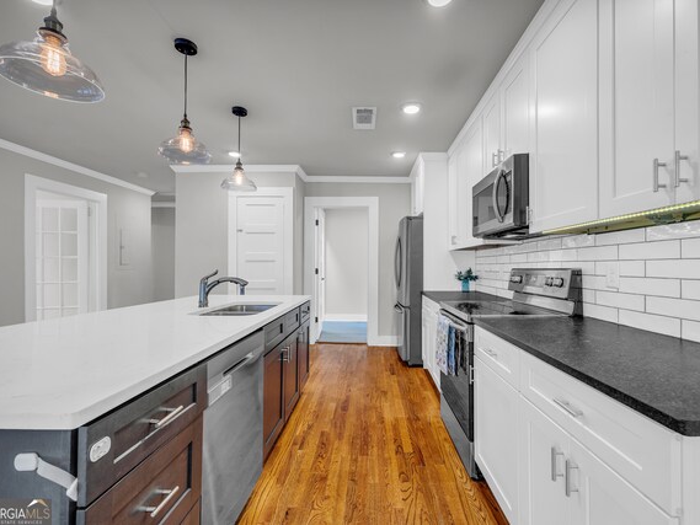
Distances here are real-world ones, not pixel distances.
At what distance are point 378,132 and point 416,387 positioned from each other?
8.20 feet

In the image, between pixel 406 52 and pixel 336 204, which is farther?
pixel 336 204

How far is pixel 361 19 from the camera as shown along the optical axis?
1797 millimetres

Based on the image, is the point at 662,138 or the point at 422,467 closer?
the point at 662,138

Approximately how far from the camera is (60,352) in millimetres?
1098

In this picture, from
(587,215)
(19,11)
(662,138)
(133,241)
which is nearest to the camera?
(662,138)

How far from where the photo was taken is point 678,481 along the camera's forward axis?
0.62m

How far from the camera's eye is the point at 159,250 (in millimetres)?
7202

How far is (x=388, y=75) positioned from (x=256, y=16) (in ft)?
2.98

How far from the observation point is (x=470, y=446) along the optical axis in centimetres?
183

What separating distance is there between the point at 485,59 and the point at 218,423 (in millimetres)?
2439

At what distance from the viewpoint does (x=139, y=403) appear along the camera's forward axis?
2.79 ft

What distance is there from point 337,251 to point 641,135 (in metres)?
6.08

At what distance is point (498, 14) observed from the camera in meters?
1.71

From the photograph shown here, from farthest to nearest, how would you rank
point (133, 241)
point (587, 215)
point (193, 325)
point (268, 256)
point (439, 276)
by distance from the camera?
point (133, 241) → point (268, 256) → point (439, 276) → point (193, 325) → point (587, 215)

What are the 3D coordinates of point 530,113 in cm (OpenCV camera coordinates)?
(97, -80, 178)

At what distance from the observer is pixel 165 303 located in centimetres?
249

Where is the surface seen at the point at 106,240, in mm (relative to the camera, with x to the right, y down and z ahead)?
(-3614, -328, 5275)

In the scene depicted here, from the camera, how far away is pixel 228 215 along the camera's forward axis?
15.3 ft

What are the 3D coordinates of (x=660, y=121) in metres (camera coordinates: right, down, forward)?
(0.93, -0.42, 0.98)

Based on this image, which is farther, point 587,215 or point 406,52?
point 406,52

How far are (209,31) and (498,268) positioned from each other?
269cm

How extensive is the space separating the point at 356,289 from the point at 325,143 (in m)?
3.88
